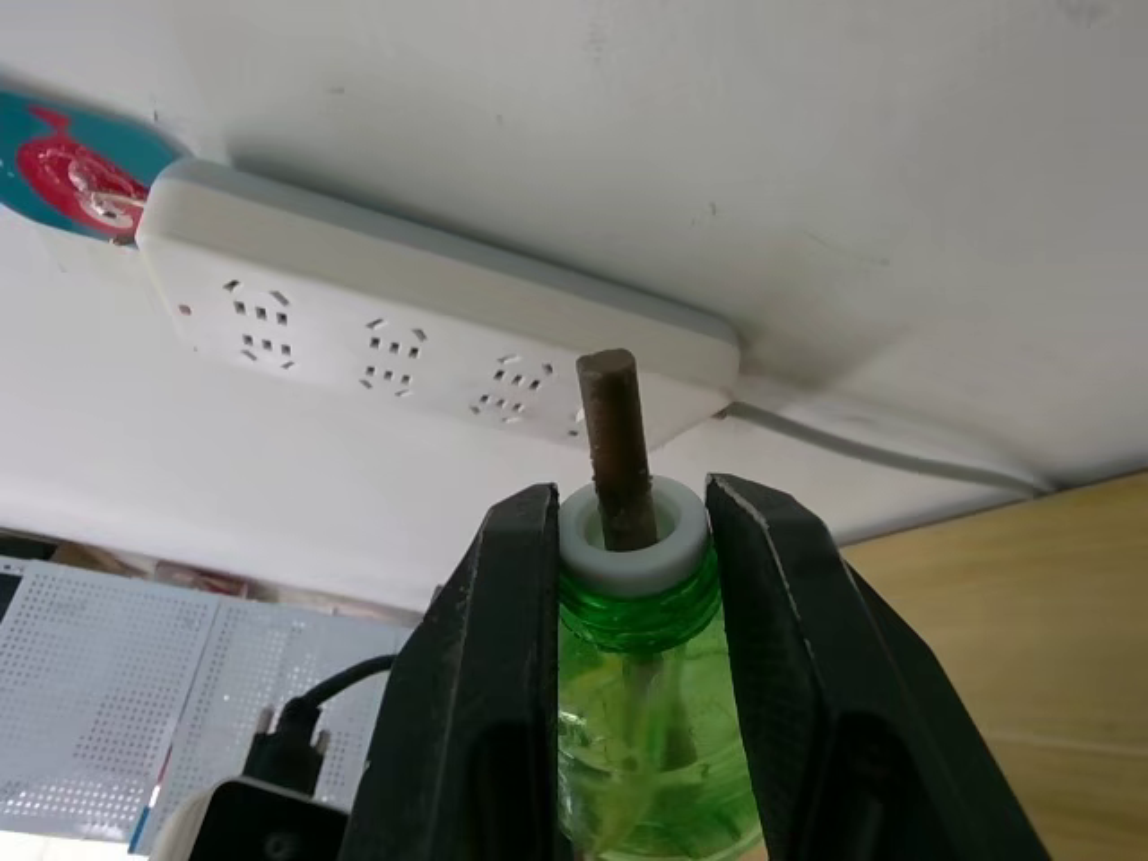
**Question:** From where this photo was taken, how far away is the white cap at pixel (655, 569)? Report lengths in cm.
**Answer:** 8.6 cm

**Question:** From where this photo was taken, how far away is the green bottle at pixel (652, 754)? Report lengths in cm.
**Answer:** 9.5 cm

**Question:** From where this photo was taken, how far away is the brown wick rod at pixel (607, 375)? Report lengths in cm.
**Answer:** 8.5 cm

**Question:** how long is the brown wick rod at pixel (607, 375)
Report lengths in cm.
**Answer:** 2.6 cm

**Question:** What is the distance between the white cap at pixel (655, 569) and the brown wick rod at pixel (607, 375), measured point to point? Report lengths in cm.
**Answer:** 2.4 cm

